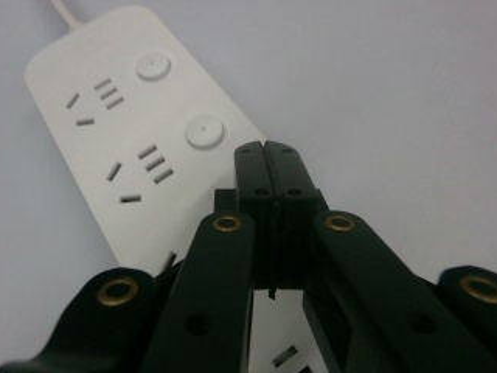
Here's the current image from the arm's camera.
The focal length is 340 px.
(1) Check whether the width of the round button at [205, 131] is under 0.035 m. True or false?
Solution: true
